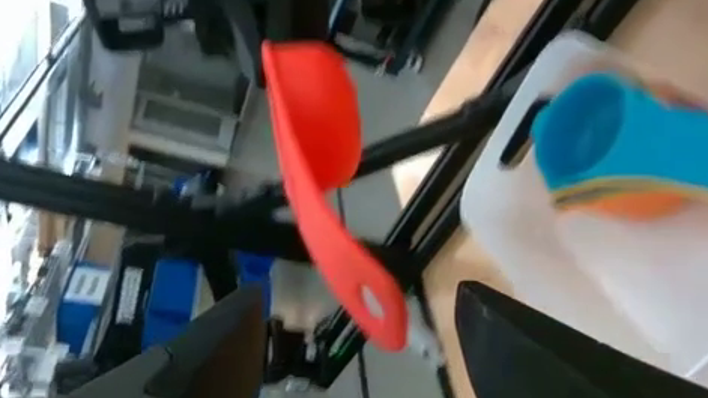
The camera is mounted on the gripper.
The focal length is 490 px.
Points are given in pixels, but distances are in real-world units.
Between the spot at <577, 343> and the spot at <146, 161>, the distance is 4565 mm.
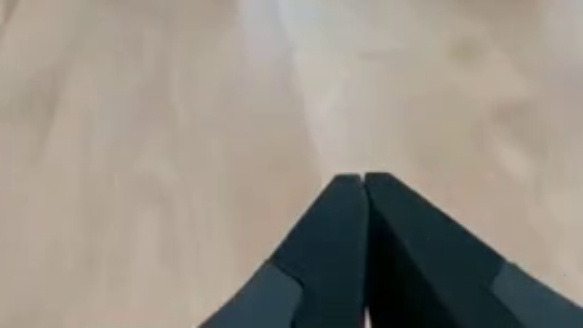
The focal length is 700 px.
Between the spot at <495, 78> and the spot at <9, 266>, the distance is 285 mm.
